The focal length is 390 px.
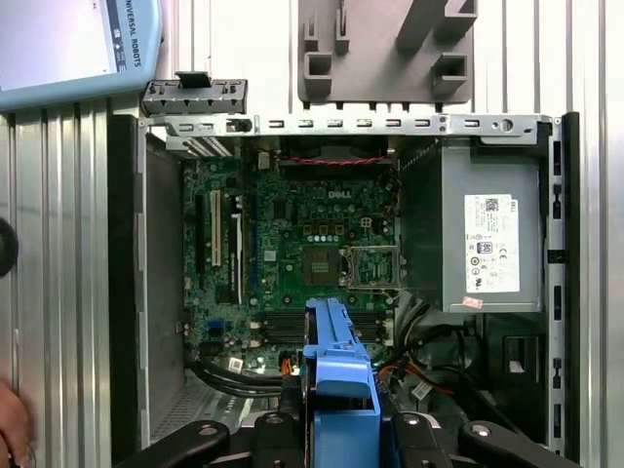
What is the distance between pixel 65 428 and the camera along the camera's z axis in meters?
0.466

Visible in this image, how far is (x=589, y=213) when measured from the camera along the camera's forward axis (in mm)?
459

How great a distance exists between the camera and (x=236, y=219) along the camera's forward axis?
1.238ft

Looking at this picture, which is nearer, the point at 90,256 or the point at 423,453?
the point at 423,453

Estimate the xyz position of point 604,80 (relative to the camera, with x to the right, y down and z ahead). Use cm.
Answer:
(35.1, -19.0, 45.9)

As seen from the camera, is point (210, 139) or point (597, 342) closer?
point (210, 139)

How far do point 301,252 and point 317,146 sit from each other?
0.167 m

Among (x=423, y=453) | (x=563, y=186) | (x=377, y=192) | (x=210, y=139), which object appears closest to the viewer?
(x=423, y=453)

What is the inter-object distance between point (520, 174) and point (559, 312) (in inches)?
4.39

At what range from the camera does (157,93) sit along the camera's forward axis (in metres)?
0.332

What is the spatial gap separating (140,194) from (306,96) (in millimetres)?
243

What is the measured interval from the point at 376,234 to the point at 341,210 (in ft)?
0.160

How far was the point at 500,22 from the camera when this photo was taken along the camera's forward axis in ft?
1.509

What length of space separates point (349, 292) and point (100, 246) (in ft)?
0.996

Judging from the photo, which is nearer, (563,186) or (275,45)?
(563,186)

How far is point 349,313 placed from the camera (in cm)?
43.8

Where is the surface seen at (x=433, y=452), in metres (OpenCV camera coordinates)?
(0.029, 0.052, 0.092)

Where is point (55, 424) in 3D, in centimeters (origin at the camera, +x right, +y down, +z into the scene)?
(-31.4, 22.7, 46.6)

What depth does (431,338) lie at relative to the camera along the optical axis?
44.8 centimetres

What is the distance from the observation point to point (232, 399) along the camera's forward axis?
1.339 feet

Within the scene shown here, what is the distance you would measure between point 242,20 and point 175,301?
0.338 metres

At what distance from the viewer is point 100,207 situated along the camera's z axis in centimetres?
46.2

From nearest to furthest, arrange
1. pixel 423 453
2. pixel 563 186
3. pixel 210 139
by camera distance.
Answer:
pixel 423 453 → pixel 563 186 → pixel 210 139
